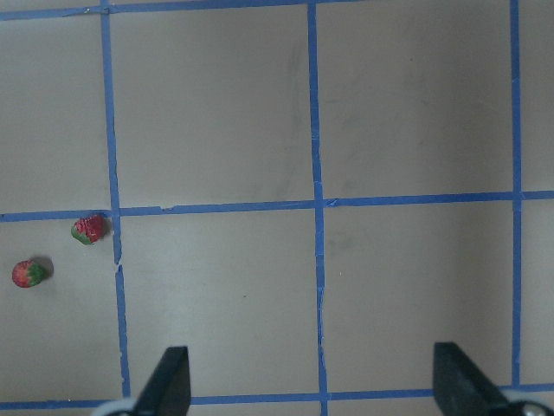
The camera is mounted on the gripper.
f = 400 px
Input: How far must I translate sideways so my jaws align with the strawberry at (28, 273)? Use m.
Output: 0.303 m to the left.
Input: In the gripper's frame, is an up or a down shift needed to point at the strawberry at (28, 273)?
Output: Down.
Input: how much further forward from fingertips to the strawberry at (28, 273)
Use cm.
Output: 29.3 cm.
